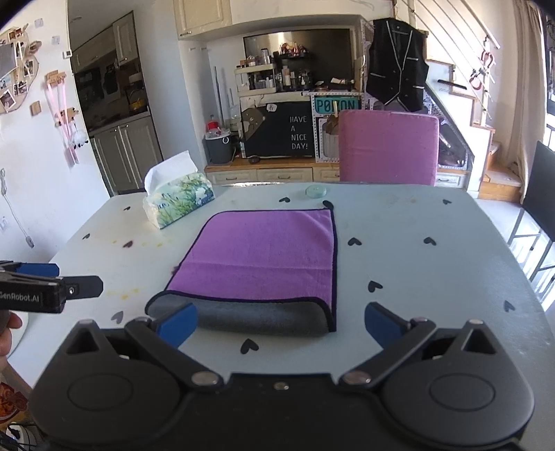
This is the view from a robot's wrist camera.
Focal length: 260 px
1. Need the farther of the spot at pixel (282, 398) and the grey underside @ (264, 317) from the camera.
My answer is the grey underside @ (264, 317).
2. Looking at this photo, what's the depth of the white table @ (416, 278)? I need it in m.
0.397 m or so.
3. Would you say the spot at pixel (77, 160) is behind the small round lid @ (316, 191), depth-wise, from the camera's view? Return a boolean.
True
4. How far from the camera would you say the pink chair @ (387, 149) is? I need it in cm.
165.9 cm.
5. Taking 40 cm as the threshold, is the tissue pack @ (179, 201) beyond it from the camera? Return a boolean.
True
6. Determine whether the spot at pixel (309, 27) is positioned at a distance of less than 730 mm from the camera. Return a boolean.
False
